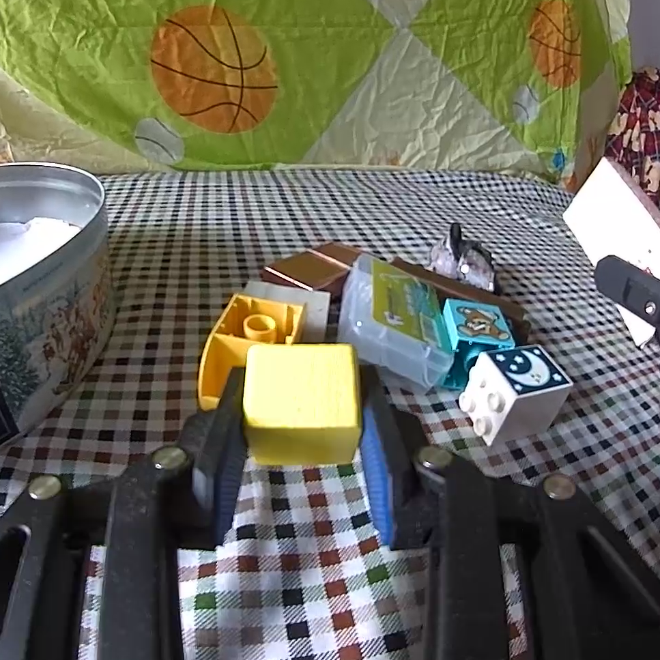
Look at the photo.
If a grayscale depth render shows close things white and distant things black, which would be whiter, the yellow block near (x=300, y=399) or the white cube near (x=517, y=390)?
the yellow block
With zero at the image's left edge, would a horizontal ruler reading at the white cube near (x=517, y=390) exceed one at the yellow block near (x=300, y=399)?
yes
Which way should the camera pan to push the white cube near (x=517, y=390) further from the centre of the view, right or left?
left
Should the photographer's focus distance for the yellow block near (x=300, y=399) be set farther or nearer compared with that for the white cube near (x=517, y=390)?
nearer
